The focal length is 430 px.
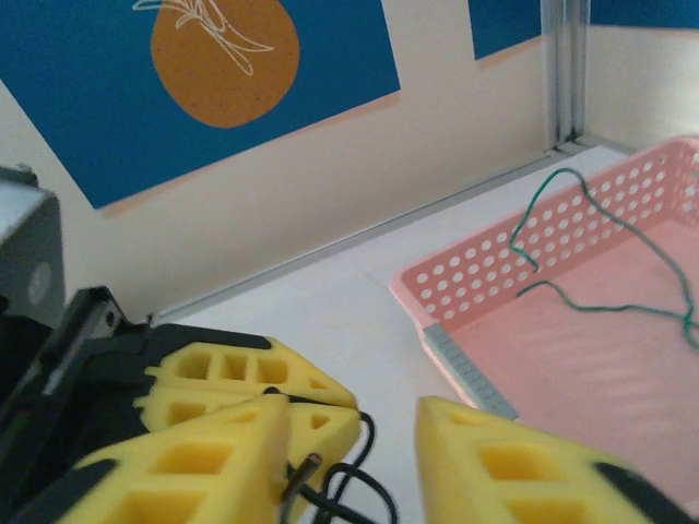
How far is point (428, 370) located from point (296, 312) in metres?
0.165

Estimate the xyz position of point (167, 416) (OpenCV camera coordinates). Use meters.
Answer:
(-0.049, 0.042, 0.117)

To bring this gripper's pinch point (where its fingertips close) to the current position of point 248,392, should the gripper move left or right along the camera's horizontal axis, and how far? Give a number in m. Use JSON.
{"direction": "left", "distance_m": 0.031}

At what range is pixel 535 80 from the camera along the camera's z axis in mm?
595

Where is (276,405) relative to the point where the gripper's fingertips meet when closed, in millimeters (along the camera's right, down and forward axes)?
(-15, -6, -11)

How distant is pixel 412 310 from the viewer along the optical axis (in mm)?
285

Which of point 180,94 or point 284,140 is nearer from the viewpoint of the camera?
point 180,94

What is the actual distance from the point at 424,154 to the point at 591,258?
28.9cm

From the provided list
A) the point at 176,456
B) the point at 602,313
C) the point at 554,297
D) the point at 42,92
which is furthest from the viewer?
the point at 42,92

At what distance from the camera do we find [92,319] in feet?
0.503

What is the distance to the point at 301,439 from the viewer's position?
0.121 meters

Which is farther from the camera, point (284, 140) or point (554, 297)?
point (284, 140)

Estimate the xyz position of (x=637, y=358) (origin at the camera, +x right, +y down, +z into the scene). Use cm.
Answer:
(20.3, 6.7, 29.7)

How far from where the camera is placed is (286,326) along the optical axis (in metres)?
0.439

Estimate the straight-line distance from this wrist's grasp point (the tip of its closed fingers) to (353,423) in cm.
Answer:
4.1

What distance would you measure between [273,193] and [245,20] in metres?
0.205

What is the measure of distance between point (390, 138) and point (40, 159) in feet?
1.372

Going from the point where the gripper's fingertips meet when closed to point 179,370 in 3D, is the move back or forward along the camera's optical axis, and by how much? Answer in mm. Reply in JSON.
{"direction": "forward", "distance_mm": 37}

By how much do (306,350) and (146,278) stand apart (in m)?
0.303

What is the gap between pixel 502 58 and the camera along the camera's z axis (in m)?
0.566

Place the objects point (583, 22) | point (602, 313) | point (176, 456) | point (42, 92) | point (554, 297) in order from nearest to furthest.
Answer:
1. point (176, 456)
2. point (602, 313)
3. point (554, 297)
4. point (42, 92)
5. point (583, 22)

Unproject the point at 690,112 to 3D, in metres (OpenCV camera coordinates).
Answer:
(0.370, -0.161, 0.458)

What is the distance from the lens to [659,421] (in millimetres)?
260

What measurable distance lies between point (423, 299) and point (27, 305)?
0.275m

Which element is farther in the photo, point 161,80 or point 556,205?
point 161,80

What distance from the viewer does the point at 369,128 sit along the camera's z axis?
0.565m

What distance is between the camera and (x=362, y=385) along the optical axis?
0.353 metres
